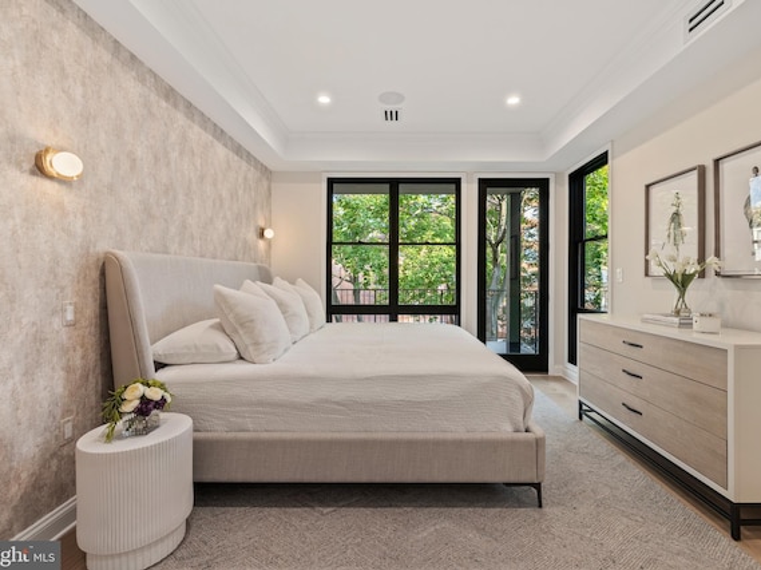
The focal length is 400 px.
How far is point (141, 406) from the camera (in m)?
1.639
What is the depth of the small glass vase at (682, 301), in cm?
240.9
